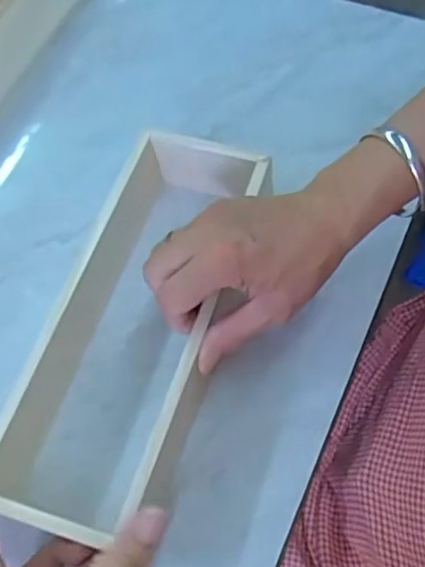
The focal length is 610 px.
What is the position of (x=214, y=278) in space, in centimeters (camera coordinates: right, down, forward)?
(0.2, -0.2, 35.2)

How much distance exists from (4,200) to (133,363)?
0.187m

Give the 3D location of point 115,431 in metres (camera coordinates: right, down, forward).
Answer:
(-0.065, 0.102, 0.416)

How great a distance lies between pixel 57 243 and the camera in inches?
19.34

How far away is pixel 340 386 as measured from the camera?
41.6 centimetres

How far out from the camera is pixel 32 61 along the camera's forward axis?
0.596 m

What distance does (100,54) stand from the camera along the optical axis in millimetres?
585

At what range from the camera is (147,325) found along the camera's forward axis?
45.1cm

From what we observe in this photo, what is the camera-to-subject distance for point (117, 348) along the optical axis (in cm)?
44.7

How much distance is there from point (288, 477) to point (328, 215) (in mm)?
174

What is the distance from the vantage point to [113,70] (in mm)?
568

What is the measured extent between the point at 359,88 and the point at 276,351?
267 millimetres

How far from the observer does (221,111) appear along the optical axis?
1.758 ft

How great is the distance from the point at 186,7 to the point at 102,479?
44.2 centimetres

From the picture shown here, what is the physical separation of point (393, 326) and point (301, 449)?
0.494ft

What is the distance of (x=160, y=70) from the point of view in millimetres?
560

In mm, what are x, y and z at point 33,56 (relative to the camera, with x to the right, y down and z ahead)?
(-168, -215, 605)

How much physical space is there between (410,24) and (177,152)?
27.0cm
